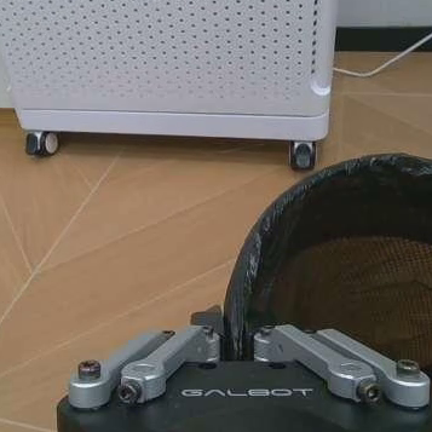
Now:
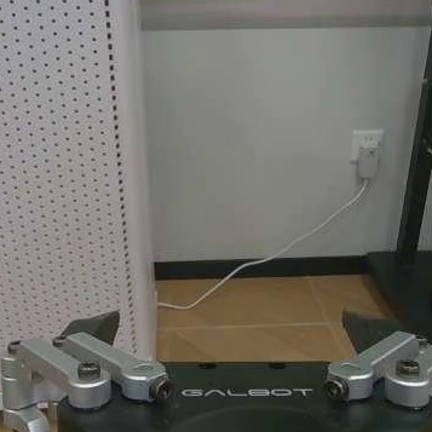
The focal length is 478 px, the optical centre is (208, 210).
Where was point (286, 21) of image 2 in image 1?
out of view
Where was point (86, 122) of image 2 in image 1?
out of view
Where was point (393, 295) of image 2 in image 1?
out of view
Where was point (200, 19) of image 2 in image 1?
out of view
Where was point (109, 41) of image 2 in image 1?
out of view
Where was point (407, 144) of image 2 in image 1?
out of view
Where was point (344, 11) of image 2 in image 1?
out of view
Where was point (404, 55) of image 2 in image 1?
out of view
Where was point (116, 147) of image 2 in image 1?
out of view
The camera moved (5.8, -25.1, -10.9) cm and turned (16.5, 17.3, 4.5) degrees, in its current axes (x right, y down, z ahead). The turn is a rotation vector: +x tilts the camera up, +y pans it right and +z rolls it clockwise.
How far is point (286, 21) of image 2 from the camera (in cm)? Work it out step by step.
Match in image 1: out of view, so can't triangulate
Estimated depth ≈ 114.9 cm
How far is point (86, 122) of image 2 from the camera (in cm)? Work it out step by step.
Match in image 1: out of view, so can't triangulate
Estimated depth ≈ 68.1 cm
